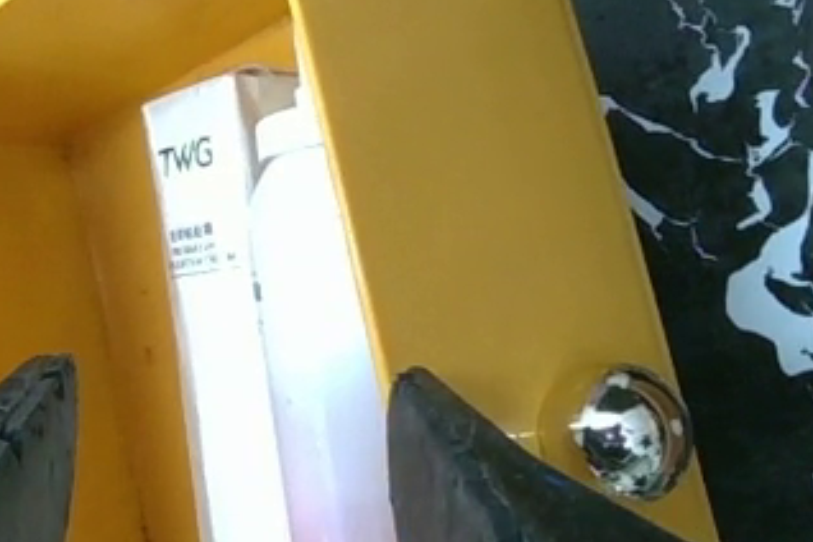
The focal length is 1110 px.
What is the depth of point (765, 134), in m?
0.28
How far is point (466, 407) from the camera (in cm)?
12.3
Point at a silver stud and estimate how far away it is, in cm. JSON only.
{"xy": [627, 425], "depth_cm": 16.4}
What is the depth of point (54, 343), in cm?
26.4
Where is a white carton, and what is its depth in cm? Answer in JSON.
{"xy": [198, 123], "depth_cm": 24.0}
